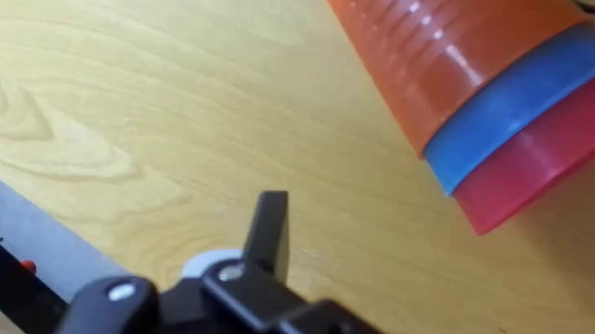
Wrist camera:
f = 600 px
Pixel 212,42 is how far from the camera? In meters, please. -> I'd say 0.306 m.
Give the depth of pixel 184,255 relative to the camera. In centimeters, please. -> Pixel 184,255 sits about 33.6 cm away.
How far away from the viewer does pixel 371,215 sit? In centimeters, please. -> The camera is 28.1 cm from pixel 371,215.
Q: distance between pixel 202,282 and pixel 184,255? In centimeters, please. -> I'd say 22.9 cm.
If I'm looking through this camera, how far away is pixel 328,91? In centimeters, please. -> Looks like 28.1 cm.
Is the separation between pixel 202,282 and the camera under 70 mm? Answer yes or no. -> No.
